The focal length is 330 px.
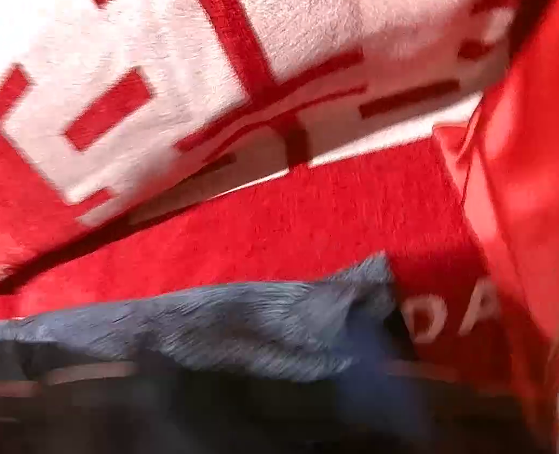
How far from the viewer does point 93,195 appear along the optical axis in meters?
0.20

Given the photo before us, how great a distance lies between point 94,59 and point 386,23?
0.14 m

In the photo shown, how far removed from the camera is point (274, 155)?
237 mm

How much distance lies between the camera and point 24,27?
113 millimetres

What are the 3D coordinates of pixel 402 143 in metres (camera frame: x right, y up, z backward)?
(0.081, 0.054, -0.203)

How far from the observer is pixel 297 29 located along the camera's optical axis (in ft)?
0.42

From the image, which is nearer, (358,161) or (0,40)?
(0,40)

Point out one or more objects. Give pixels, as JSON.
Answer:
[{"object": "pants", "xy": [263, 447]}]

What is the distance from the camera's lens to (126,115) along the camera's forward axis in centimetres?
15.4

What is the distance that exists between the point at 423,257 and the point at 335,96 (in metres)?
0.10

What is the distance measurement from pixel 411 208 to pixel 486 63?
0.10 meters

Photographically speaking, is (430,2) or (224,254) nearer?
(430,2)

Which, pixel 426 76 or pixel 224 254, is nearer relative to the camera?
pixel 426 76

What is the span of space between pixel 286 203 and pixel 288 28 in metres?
0.12

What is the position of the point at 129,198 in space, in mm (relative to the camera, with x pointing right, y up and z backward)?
(-100, 19, -207)

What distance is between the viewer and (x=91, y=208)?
211 millimetres

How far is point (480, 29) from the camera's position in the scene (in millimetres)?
127

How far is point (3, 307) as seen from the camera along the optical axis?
41.3cm
